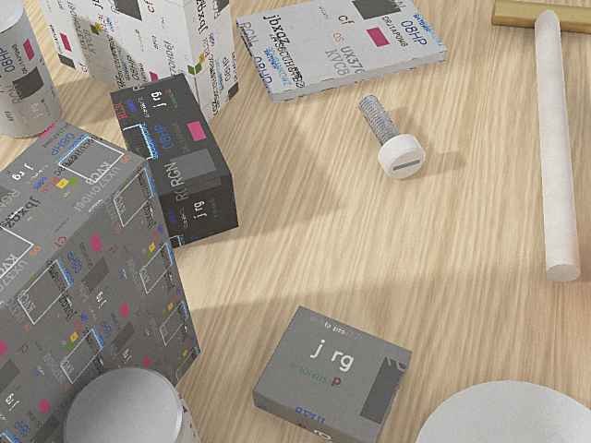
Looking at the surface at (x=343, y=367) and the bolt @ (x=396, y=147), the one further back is the bolt @ (x=396, y=147).
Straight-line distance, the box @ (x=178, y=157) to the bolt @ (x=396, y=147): 18.5 centimeters.
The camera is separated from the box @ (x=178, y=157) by 54.5 centimeters.
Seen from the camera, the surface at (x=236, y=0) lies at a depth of 78.6 centimeters.
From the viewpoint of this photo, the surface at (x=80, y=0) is 62.6 centimeters away.
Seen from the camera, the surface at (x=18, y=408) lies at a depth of 33.7 centimeters.
